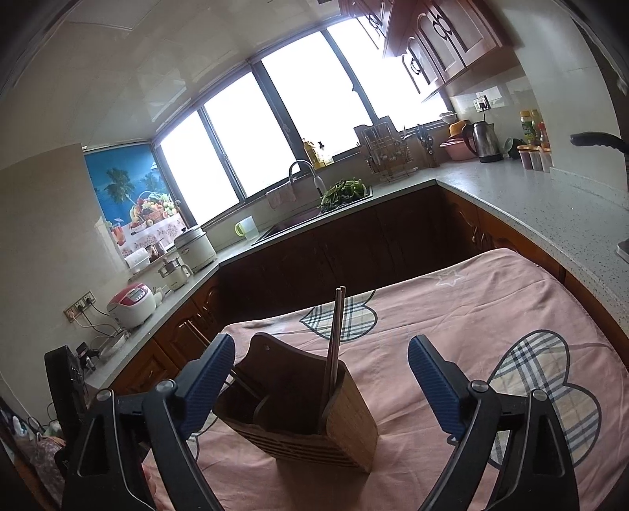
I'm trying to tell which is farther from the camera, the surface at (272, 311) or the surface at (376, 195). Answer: The surface at (272, 311), by depth.
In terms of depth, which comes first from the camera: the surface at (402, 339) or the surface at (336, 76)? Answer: It looks like the surface at (402, 339) is nearer.
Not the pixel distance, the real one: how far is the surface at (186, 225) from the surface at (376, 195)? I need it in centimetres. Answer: Close to 198 cm.
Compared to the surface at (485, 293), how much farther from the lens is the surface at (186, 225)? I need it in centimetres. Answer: Looks like 189 cm.
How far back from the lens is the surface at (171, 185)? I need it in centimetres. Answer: The depth is 210 cm.
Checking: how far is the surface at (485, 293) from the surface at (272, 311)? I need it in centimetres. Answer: Straight line: 145 cm.
